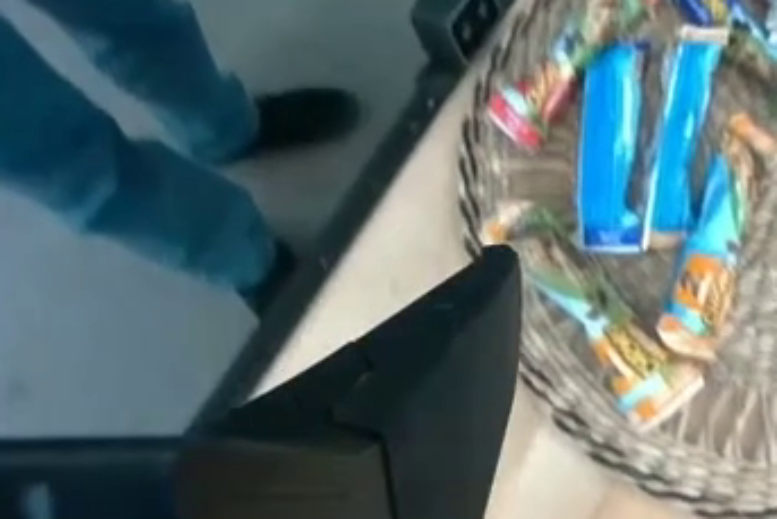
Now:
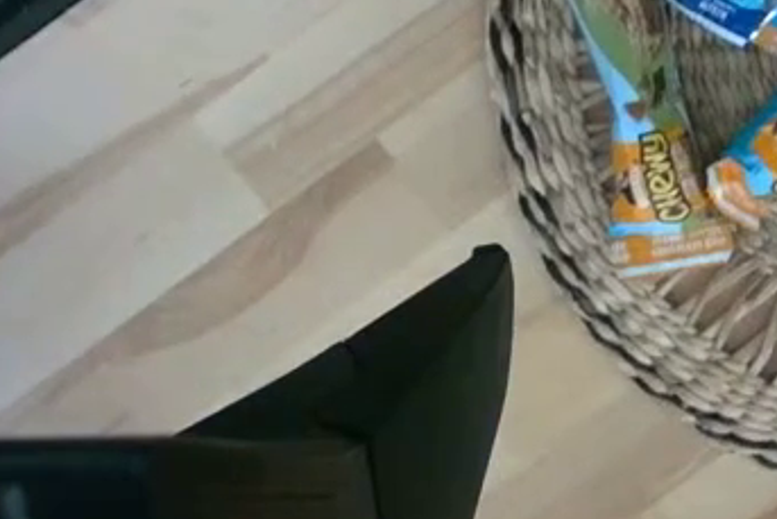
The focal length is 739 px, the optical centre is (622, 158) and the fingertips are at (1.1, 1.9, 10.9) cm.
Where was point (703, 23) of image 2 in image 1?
[611, 250]
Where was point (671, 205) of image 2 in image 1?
[646, 364]
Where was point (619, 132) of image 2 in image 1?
[590, 335]
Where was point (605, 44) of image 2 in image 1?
[556, 287]
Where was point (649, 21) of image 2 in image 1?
[576, 263]
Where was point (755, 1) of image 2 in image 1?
[632, 221]
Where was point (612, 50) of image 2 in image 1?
[562, 288]
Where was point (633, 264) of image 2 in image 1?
[645, 421]
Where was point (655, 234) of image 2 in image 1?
[650, 393]
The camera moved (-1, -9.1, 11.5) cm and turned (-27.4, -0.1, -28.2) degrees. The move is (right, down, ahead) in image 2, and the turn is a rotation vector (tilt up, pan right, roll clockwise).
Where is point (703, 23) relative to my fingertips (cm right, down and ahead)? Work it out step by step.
In image 1: (611, 250)
Lens distortion: small
Without the rotation = (611, 250) rotated by (27.4, 0.1, 28.2) degrees = (657, -117)
Disparity in y = -117 − 23 = -140 px
Pixels from centre = -117 − 158 = -275 px
Depth = (focal length × move down − pixels from centre × move ahead) / disparity = (739 × (-9.1) − (-275) × 11.5) / (-140) = (-6724.9 − (-3162.5)) / (-140) = -3562.4 / (-140) = 25.4 cm
Right of the camera = (x − centre x) × depth / focal length = (703 − 622) × 25.4 / 739 = 2.8 cm
Down from the camera = (y − centre y) × depth / focal length = (23 − 158) × 25.4 / 739 = -4.6 cm
Offset = (right, down, depth) − fingertips = (2.8, -4.6, 25.4) − (1.1, 1.9, 10.9) = (1.7, -6.5, 14.5) cm
If I closed now, would that point be between the fingertips? no
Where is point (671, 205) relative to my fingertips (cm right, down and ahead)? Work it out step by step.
In image 1: (646, 364)
Lens distortion: small
Without the rotation = (646, 364) rotated by (27.4, 0.1, 28.2) degrees = (634, 5)
Disparity in y = 5 − 205 = -200 px
Pixels from centre = 5 − 158 = -153 px
Depth = (focal length × move down − pixels from centre × move ahead) / disparity = (739 × (-9.1) − (-153) × 11.5) / (-200) = (-6724.9 − (-1759.5)) / (-200) = -4965.4 / (-200) = 24.8 cm
Right of the camera = (x − centre x) × depth / focal length = (671 − 622) × 24.8 / 739 = 1.6 cm
Down from the camera = (y − centre y) × depth / focal length = (205 − 158) × 24.8 / 739 = 1.6 cm
Offset = (right, down, depth) − fingertips = (1.6, 1.6, 24.8) − (1.1, 1.9, 10.9) = (0.5, -0.3, 13.9) cm
If I closed now, would that point be between the fingertips? no
